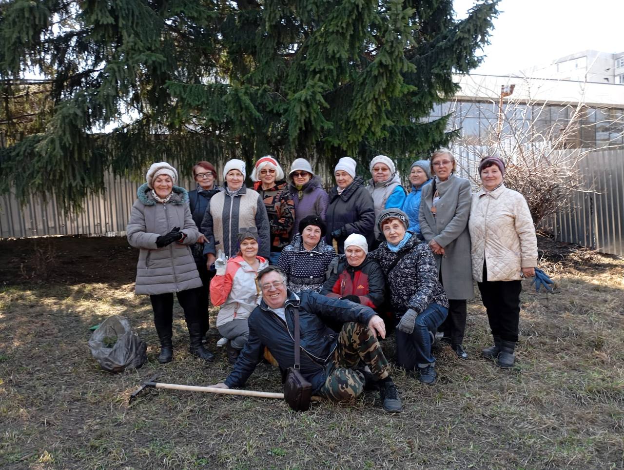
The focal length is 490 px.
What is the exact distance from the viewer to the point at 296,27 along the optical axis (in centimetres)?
630

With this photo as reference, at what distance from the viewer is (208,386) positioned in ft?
11.7

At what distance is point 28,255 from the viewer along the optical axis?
8.82 m

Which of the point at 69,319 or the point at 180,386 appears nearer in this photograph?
the point at 180,386

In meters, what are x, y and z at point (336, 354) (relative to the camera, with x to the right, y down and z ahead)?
(0.17, 0.83, 3.41)

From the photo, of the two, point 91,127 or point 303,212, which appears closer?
point 303,212

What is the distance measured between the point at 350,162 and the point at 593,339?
2.87 m

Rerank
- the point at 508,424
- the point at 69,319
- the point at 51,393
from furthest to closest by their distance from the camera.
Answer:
the point at 69,319 > the point at 51,393 > the point at 508,424

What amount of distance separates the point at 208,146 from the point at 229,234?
2.78 meters

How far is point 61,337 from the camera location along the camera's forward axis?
5180 mm

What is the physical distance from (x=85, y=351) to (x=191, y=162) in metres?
3.00

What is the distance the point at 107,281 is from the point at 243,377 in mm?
4887

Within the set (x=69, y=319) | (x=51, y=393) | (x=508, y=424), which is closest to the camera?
(x=508, y=424)

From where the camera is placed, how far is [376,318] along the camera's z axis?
10.5ft

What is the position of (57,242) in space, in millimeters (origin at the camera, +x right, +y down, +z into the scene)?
(-4977, 152, 9578)

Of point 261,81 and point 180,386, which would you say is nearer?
point 180,386

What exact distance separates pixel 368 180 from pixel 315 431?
13.1ft

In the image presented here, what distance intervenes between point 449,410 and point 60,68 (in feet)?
21.5

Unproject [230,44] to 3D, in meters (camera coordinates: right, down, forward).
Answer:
(-1.09, -2.54, 6.56)

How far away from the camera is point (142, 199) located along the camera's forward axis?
418cm

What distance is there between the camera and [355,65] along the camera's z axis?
639 centimetres

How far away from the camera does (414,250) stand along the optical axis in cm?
392

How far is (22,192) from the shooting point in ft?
19.2
